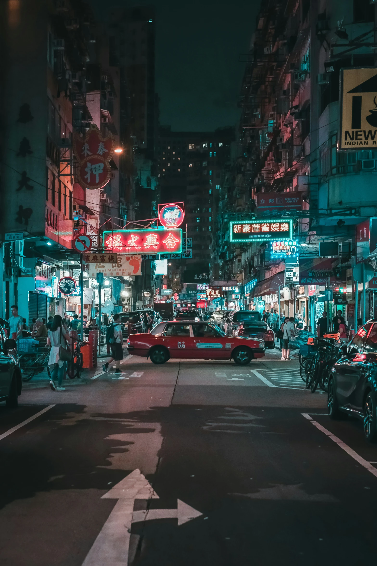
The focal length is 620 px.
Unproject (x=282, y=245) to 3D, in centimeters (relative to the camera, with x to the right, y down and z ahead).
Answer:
(555, -220, 3650)

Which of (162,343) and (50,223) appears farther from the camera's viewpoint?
(50,223)

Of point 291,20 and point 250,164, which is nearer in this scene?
point 291,20

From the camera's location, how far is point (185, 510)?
5.36 meters

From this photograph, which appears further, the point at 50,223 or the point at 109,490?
the point at 50,223

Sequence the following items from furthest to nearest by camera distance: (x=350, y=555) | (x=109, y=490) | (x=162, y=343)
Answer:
1. (x=162, y=343)
2. (x=109, y=490)
3. (x=350, y=555)

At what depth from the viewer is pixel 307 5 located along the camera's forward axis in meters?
38.8

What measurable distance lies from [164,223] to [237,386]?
19.7 metres

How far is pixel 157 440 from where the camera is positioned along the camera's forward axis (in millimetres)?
8617

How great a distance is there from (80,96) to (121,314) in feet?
43.9

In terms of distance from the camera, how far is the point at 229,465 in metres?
7.13

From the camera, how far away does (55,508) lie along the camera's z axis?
5473mm

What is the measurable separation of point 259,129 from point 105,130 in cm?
1532

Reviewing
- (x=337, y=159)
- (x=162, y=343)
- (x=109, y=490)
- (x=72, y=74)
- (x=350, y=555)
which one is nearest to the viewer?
(x=350, y=555)

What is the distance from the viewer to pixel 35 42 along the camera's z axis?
101ft

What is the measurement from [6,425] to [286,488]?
5421 millimetres

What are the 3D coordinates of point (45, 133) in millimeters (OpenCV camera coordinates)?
(-6949, -7258, 29891)

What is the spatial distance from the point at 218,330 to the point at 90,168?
11.5 metres

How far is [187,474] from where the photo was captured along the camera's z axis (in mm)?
6688

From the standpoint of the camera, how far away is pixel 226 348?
22250 mm

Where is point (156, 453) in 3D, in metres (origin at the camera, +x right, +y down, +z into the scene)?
(-0.41, 2.15, 7.78)

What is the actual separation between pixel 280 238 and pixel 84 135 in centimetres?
1097

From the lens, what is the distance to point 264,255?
48.8 meters
